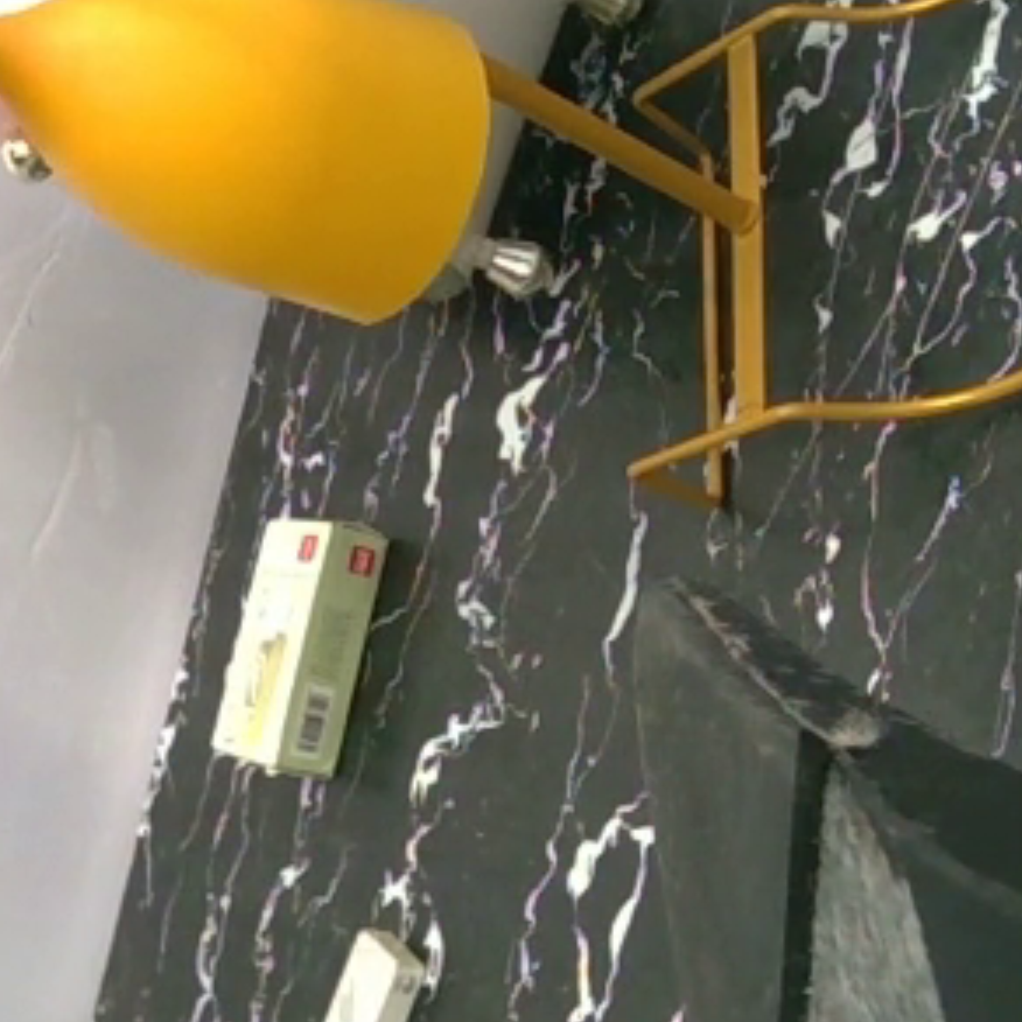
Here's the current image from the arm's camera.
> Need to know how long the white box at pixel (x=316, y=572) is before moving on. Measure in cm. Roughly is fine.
I'd say 11 cm.
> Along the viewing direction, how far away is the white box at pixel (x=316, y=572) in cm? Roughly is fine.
The white box at pixel (x=316, y=572) sits about 68 cm away.
